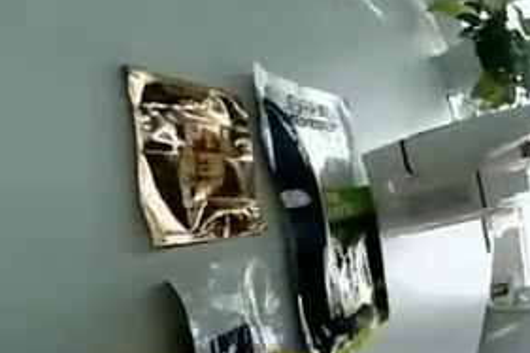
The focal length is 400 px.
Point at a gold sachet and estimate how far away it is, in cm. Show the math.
Location: (193, 182)
Edges: (182, 81), (205, 242)
Span in the image = √((205 − 182)² + (242 − 81)²) = 163 px
True span ≈ 6.1 cm
Depth = focal length × true span / span in the image = 400 × 6.1 / 163 = 15.0 cm
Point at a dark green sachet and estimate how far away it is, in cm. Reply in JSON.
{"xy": [325, 214], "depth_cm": 19.9}
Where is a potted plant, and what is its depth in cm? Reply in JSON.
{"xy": [491, 44], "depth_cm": 86.3}
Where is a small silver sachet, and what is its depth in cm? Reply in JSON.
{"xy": [223, 346], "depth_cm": 13.5}
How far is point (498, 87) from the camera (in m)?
0.900
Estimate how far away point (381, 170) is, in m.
0.257
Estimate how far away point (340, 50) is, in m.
0.321
